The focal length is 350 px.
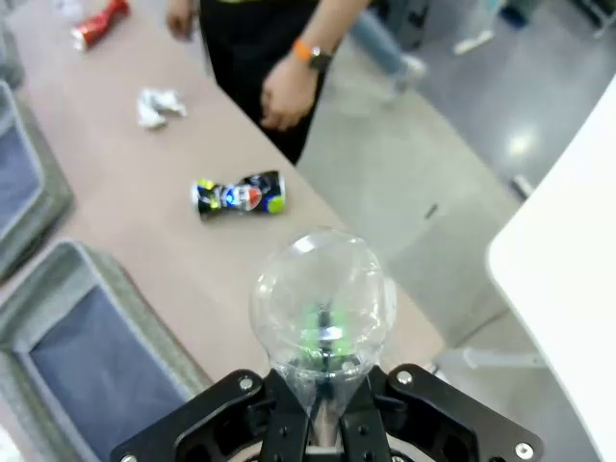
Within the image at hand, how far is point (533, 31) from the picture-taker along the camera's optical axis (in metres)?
2.349

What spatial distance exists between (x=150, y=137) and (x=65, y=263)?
0.253 metres

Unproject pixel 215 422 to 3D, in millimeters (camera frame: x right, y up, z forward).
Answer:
(-26, -52, 90)

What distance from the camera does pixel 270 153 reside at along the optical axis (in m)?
0.532

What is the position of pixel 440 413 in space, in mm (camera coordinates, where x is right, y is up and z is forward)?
(38, -48, 86)

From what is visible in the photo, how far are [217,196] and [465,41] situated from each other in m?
2.425

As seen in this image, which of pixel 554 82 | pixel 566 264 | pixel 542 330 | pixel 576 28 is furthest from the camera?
pixel 576 28

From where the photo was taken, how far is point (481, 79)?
1.952 m

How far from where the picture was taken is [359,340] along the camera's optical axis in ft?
0.336

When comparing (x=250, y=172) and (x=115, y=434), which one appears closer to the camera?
(x=115, y=434)

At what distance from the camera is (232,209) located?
491 millimetres

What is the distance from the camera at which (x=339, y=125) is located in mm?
1731

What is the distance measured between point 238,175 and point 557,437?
1.662 meters

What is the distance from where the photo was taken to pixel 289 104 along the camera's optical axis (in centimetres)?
52.6

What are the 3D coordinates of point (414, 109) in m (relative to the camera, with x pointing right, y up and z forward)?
(0.598, 0.723, 1.801)

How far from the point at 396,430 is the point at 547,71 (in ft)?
10.038

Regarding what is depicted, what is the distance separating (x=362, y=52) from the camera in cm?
199.3

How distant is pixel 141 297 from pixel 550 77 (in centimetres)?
298.4

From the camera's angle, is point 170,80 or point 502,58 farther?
point 502,58

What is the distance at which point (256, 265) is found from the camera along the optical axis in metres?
0.459

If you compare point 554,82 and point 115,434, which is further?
point 554,82

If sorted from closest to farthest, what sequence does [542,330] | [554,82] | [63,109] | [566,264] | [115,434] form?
[115,434], [542,330], [566,264], [63,109], [554,82]

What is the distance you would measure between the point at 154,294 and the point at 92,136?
13.42 inches
